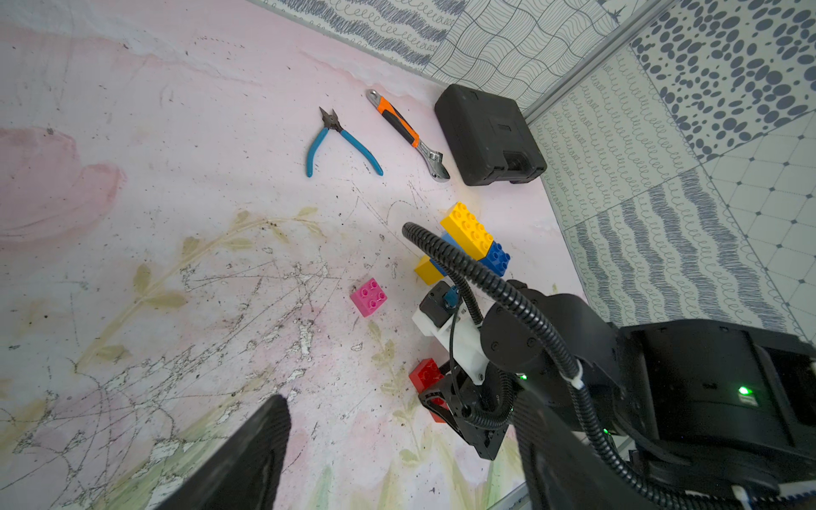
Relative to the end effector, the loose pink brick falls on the left.
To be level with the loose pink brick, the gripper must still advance 22.1 cm.
